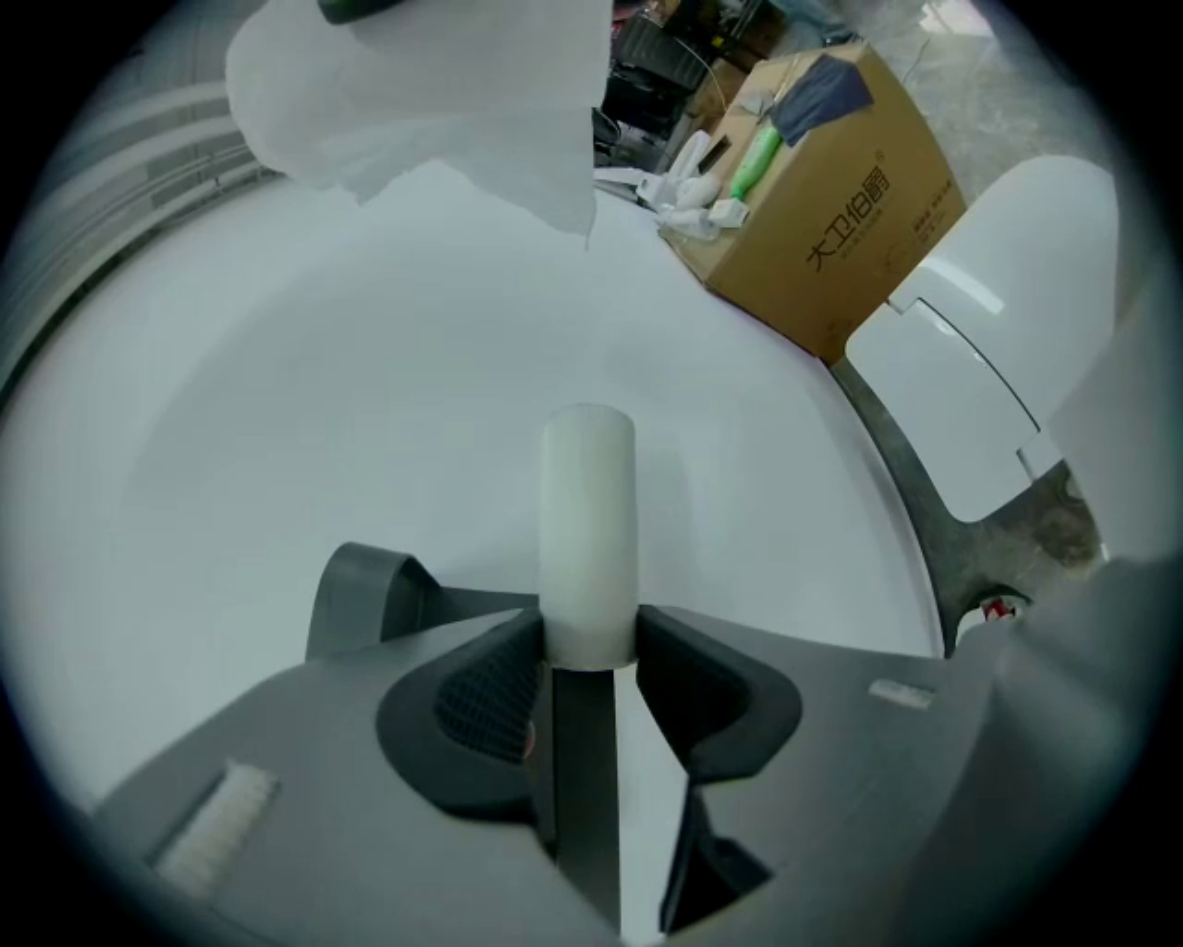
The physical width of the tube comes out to 4 cm.
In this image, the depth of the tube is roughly 10 cm.
